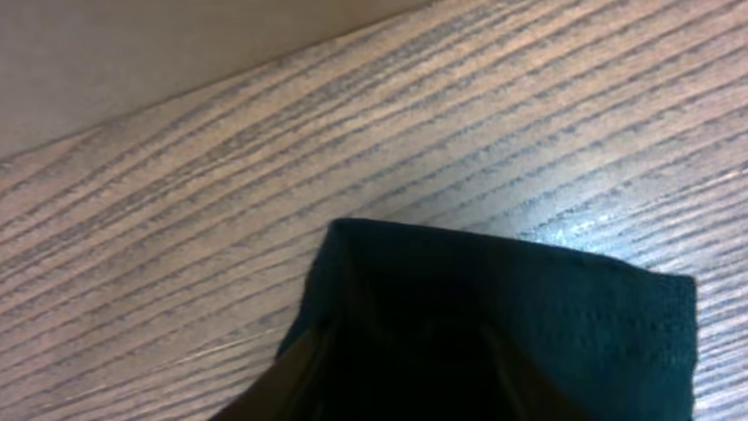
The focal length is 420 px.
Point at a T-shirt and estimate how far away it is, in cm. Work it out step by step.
Position in the image: (579, 330)
Opposite edges: (295, 319), (696, 319)
Size in pixels = 696 − 295 = 401 px
Physical size ≈ 10.1 cm
Depth = focal length × physical size ÷ size in pixels = 420 × 10.1 ÷ 401 = 10.6 cm
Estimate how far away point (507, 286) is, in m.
0.105
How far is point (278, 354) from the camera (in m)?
0.112
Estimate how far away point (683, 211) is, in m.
0.108
